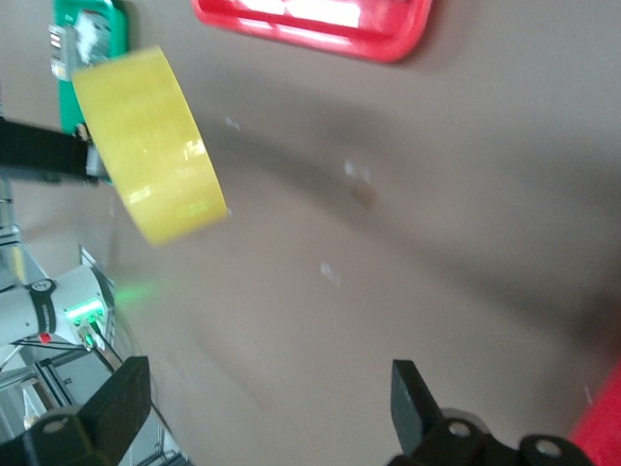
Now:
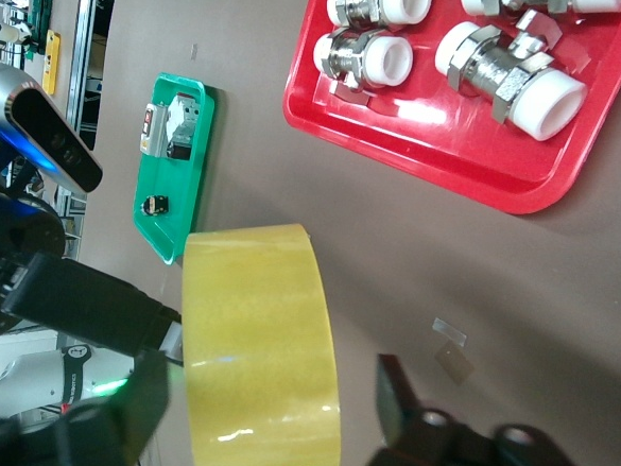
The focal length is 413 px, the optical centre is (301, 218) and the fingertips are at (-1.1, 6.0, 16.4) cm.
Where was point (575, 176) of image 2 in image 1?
[426, 22]
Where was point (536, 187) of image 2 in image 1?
[401, 37]
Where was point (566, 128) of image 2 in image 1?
out of view
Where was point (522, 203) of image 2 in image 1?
[392, 52]
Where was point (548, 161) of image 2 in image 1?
[408, 15]
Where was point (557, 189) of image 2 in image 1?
[416, 35]
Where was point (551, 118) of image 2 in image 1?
out of view
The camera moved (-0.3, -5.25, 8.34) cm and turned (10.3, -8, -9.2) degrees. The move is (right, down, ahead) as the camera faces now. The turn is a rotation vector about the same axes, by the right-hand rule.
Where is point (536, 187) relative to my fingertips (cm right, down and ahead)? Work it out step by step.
Match in image 1: (401, 37)
Lens distortion: small
Corrected for the turn = (401, 37) rotated by (-10.3, 8, 9.2) degrees = (479, 136)
Disparity in x = 479 - 536 = -57 px
Pixels from centre = 479 - 301 = 178 px
Depth = (focal length × move right - pixels from centre × move ahead) / disparity = (413 × (-0.3) - 178 × 8.34) / (-57) = (-123.9 - 1484.52) / (-57) = -1608.42 / (-57) = 28.2 cm
Right of the camera ≈ 16.3 cm
Down from the camera ≈ -2.1 cm
Offset = (right, down, depth) - fingertips = (16.3, -2.1, 28.2) - (-1.1, 6.0, 16.4) = (17.4, -8.1, 11.8) cm
If I closed now, would that point be between the fingertips? no
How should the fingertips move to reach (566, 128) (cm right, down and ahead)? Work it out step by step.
Match in image 1: out of view, so can't triangulate
Depth by eye ≈ 27.5 cm
Right of the camera ≈ 17.9 cm
Down from the camera ≈ -6.0 cm
Offset = (right, down, depth) - fingertips = (17.9, -6.0, 27.5) - (-1.1, 6.0, 16.4) = (19.0, -12.0, 11.1) cm
If I closed now, would that point be between the fingertips? no
